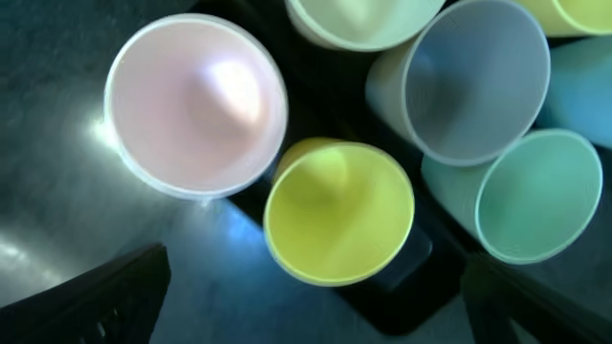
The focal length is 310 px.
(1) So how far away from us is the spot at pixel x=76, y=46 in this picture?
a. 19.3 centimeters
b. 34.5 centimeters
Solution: a
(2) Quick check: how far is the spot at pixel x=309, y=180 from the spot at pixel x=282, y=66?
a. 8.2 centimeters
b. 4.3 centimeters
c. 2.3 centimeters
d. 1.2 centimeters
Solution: a
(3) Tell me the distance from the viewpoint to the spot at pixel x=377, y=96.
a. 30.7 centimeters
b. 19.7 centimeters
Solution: b
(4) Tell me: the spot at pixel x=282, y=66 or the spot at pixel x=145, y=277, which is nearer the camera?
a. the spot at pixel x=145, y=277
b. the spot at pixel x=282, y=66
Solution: a
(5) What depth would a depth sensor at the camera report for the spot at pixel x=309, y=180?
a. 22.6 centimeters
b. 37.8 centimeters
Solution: a
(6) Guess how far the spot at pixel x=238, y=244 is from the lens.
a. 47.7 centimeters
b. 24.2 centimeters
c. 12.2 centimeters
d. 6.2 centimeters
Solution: b
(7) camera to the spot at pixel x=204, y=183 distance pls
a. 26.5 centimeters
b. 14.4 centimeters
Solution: b
